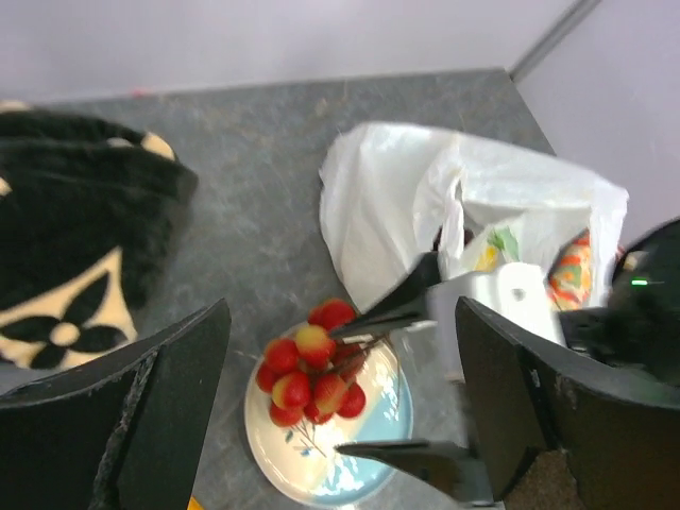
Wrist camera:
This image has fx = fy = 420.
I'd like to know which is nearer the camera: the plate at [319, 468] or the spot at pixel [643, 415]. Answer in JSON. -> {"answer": "spot at pixel [643, 415]"}
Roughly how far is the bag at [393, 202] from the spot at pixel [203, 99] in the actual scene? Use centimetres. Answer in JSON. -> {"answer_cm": 32.6}
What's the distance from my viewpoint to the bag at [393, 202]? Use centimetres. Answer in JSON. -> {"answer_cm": 48.2}
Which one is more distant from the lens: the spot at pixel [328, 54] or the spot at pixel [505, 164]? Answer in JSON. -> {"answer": "spot at pixel [328, 54]"}
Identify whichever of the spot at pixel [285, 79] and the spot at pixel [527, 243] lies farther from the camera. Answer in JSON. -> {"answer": "spot at pixel [285, 79]"}
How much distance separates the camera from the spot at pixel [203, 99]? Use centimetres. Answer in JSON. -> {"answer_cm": 59.3}
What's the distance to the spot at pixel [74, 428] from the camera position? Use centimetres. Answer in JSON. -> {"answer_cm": 6.5}
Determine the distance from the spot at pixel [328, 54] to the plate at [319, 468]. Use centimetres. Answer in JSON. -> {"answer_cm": 58.5}
